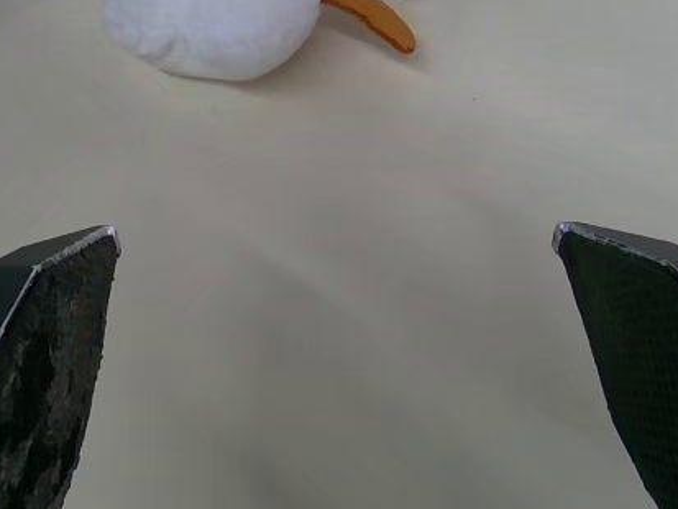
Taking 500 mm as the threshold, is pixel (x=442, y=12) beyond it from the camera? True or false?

False

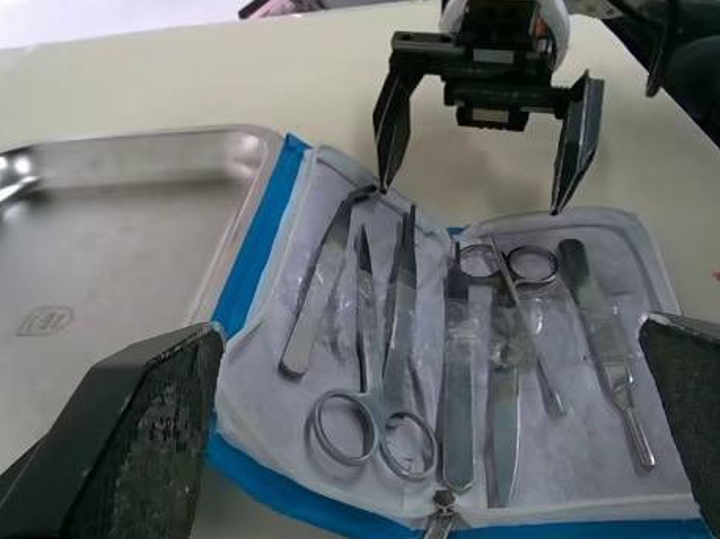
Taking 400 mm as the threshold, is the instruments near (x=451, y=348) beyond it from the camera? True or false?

False

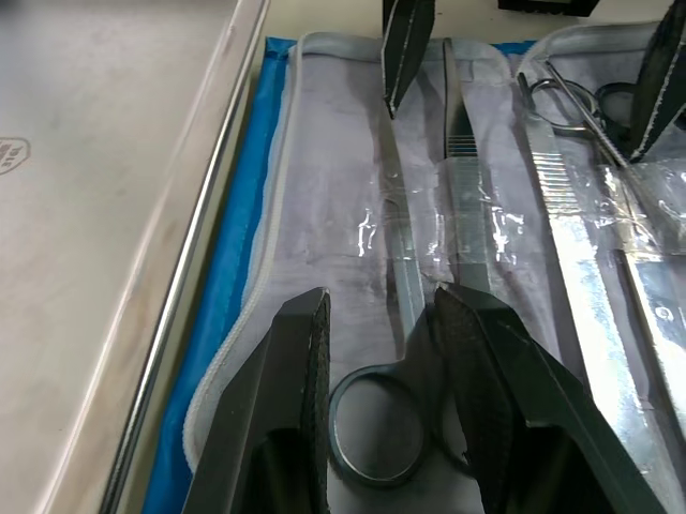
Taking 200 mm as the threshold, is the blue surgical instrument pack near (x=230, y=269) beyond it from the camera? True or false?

False

